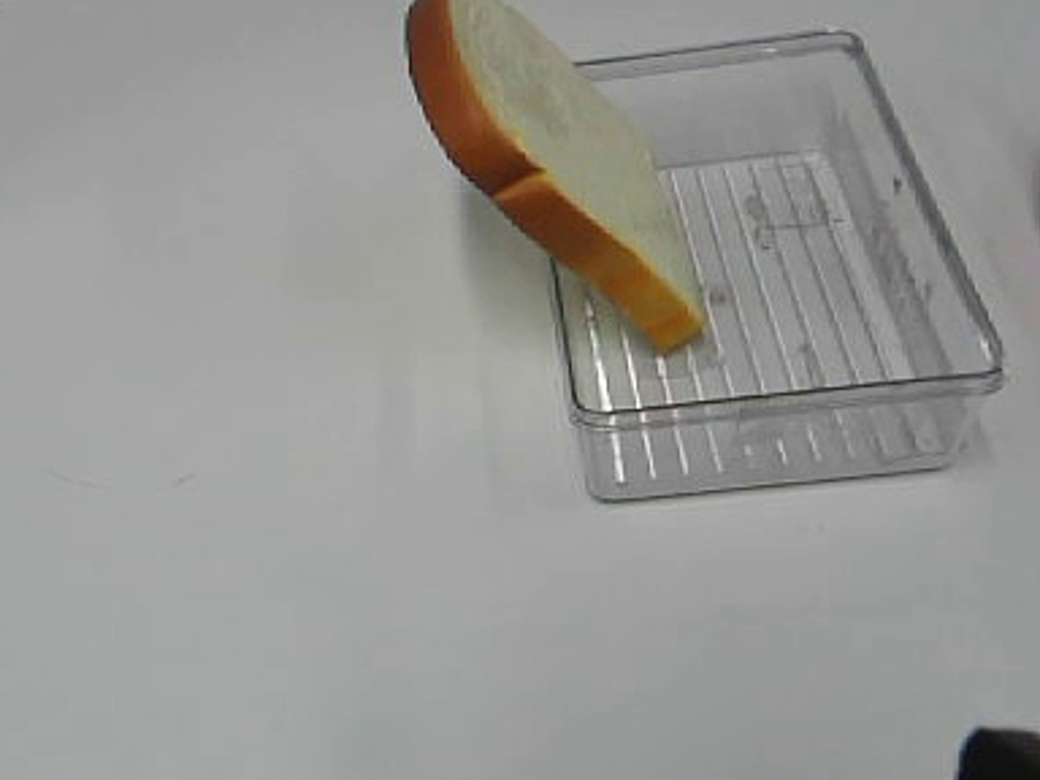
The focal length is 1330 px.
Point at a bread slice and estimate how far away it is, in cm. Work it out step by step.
Position in the image: (521, 120)
Edges: (410, 10), (703, 303)
Size in the image = √((703 − 410)² + (303 − 10)²) = 414 px
Actual size ≈ 14.4 cm
Depth = focal length × actual size ÷ size in the image = 1330 × 14.4 ÷ 414 = 46.3 cm
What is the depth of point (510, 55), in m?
0.454
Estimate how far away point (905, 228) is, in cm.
47.6
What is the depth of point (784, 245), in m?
0.519
